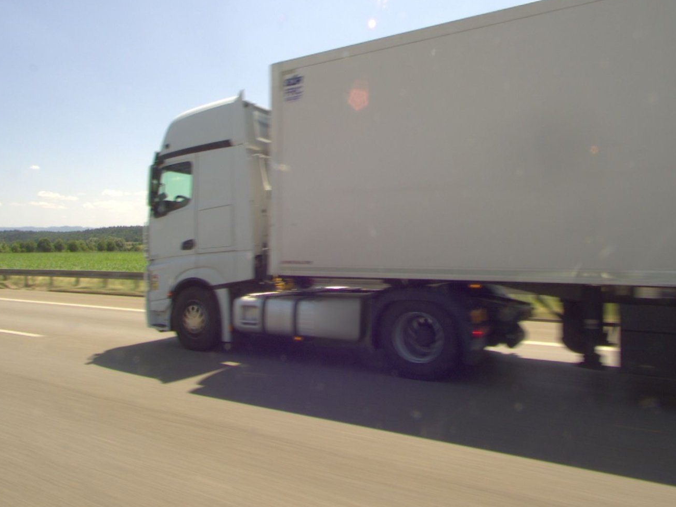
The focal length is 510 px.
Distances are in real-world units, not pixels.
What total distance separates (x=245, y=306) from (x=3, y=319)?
7764 millimetres

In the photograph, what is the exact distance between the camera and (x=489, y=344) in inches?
230

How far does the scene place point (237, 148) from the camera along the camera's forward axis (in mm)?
7541

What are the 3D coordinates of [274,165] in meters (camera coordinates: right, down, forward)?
(-0.89, -1.19, 7.15)

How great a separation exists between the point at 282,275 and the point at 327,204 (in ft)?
3.96

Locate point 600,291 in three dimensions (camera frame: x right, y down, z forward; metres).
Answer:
(2.74, 0.38, 5.40)

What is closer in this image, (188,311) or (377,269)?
(377,269)

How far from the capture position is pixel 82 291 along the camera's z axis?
19.9 metres

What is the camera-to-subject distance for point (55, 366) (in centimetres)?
675

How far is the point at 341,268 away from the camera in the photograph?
21.5 ft

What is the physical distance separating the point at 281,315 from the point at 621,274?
4.21 metres

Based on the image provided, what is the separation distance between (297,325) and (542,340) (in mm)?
3070

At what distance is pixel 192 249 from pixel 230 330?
4.70 feet

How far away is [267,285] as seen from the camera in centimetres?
724

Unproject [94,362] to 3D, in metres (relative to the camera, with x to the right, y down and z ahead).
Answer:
(-3.37, 1.45, 7.01)

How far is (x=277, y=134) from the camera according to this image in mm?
7198

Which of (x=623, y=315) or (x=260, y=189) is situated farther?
(x=260, y=189)

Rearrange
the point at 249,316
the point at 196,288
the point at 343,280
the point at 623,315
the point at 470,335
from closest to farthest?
the point at 623,315 → the point at 470,335 → the point at 343,280 → the point at 249,316 → the point at 196,288

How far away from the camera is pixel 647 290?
523 cm

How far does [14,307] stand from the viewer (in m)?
14.3

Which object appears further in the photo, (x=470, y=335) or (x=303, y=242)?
(x=303, y=242)

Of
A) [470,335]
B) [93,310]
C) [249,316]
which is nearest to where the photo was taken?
[470,335]

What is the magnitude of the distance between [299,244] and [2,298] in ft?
49.0
